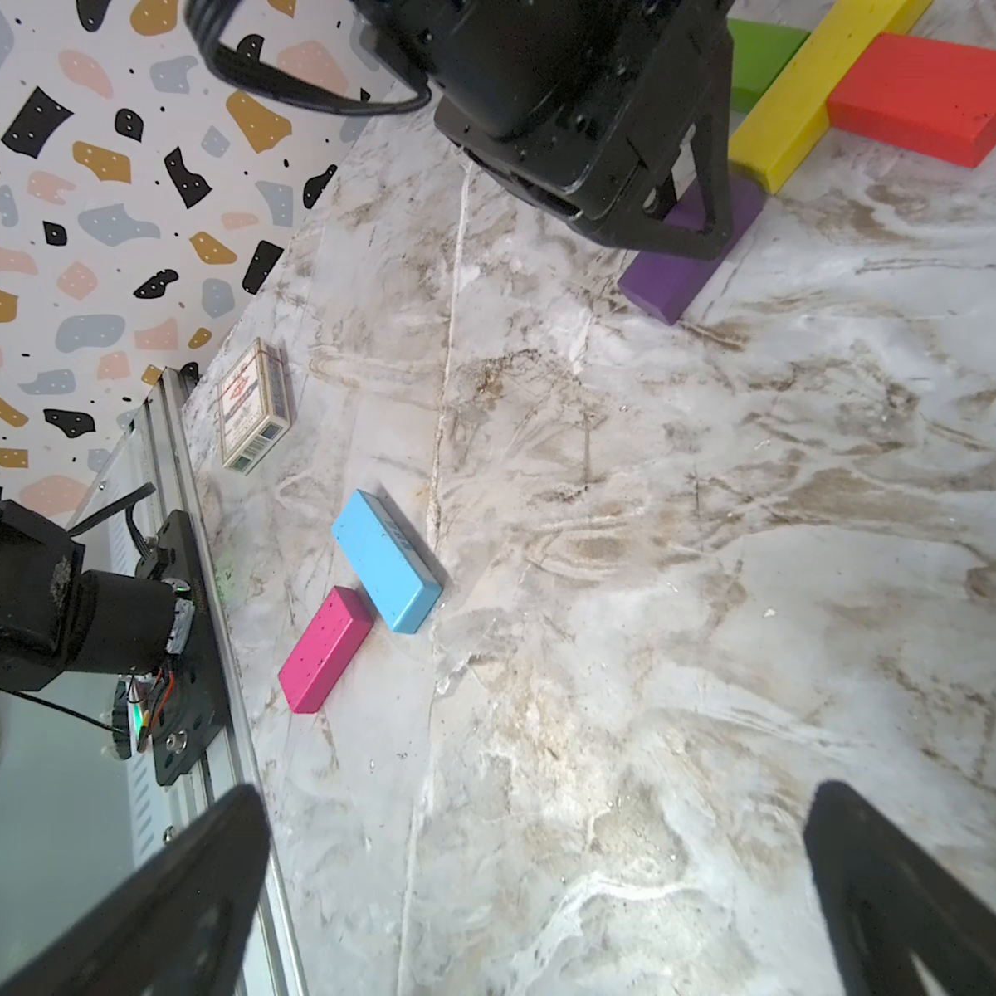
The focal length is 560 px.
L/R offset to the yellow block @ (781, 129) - 9.7 cm right
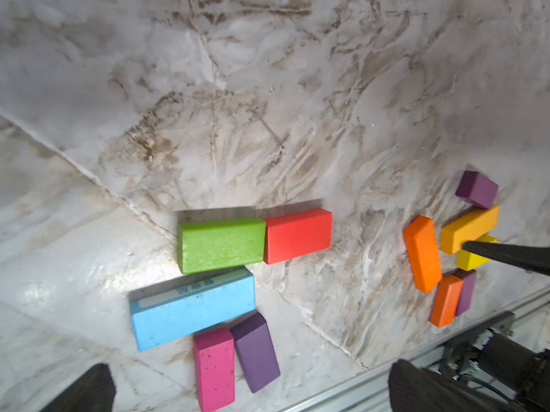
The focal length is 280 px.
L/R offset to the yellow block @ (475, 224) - 26.9 cm right
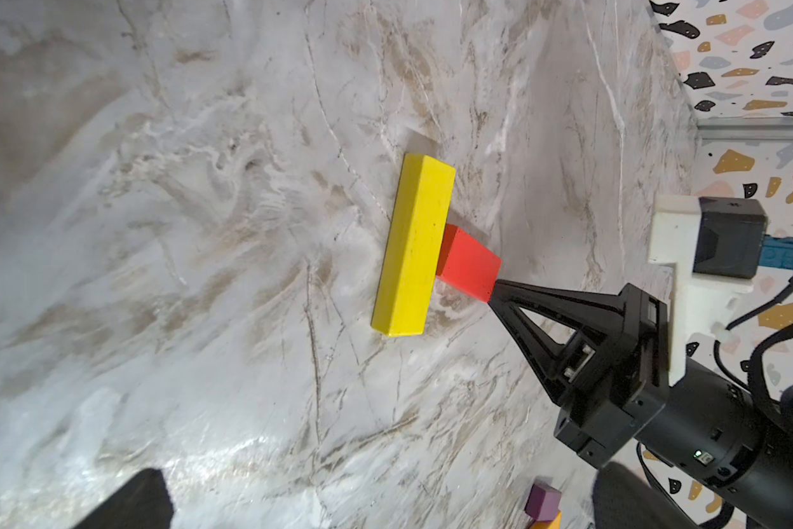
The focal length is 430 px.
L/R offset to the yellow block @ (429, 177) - 2.5 cm right
